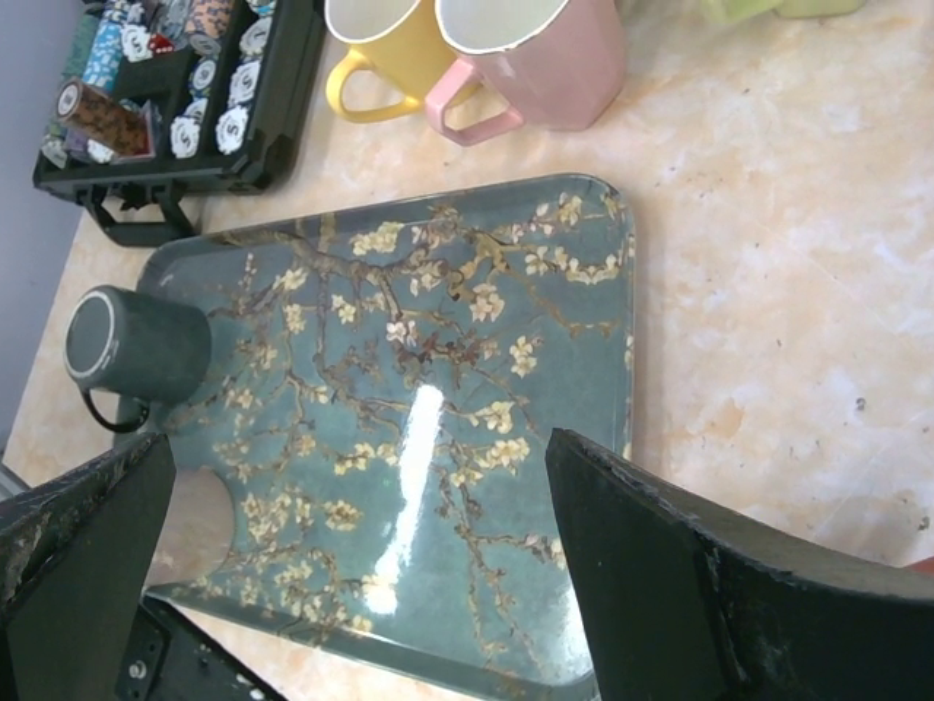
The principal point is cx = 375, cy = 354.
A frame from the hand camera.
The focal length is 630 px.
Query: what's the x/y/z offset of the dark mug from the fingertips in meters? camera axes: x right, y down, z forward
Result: -0.181, -0.035, 0.338
